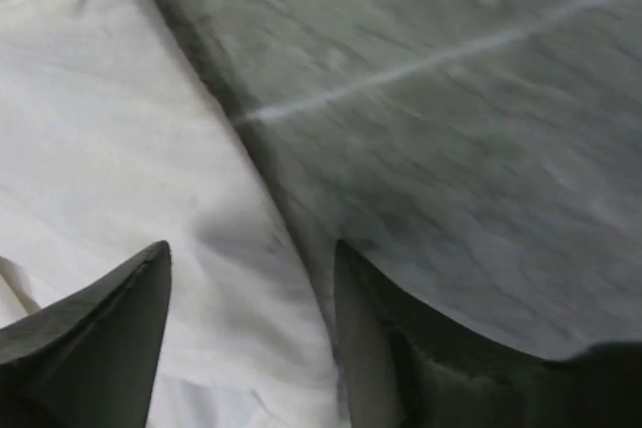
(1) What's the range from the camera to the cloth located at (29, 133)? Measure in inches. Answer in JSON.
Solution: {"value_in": 6.7}
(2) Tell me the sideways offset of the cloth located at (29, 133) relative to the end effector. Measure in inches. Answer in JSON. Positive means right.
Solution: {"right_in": -2.9}
